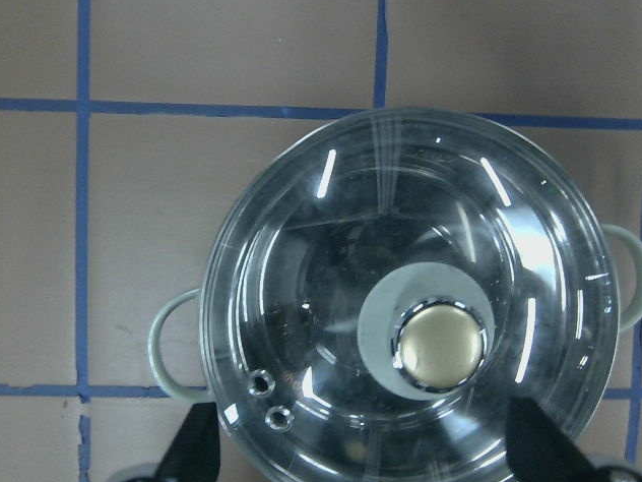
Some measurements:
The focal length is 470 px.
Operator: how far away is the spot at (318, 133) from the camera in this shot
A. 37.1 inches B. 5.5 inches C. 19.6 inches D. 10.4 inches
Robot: D.
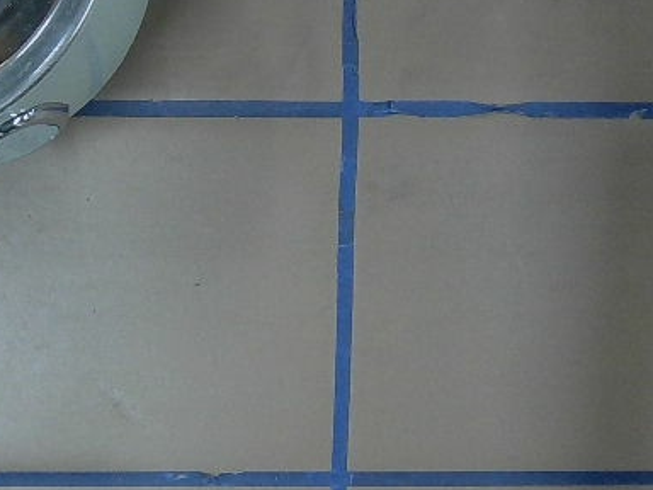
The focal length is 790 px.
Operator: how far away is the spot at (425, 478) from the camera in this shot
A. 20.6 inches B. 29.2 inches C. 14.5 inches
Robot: A.
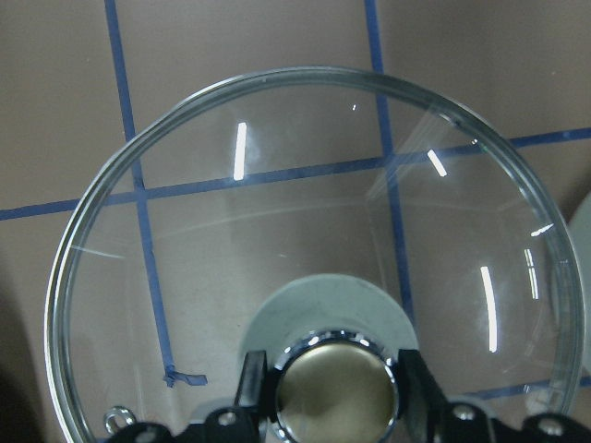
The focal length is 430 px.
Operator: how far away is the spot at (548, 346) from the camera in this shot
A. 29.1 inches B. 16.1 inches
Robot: B.
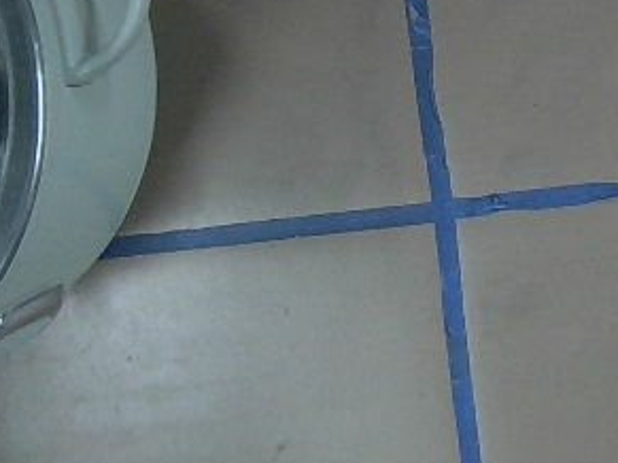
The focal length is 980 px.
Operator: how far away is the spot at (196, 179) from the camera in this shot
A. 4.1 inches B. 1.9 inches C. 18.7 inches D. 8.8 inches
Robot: C.
